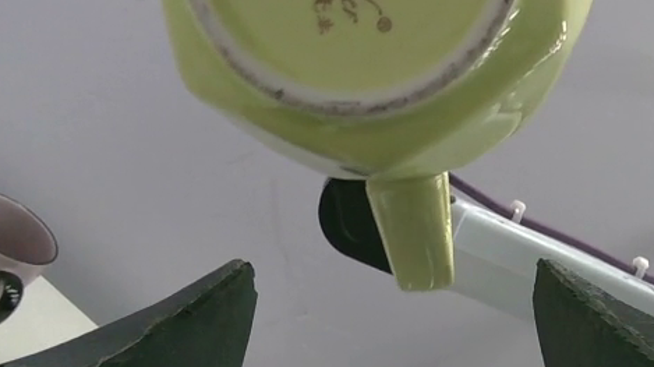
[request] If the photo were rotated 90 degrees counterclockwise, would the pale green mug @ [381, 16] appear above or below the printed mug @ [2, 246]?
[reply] Above.
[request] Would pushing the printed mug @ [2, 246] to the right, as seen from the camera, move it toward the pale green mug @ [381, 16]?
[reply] Yes.
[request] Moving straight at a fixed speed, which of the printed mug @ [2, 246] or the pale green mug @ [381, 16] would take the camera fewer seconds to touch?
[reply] The pale green mug.
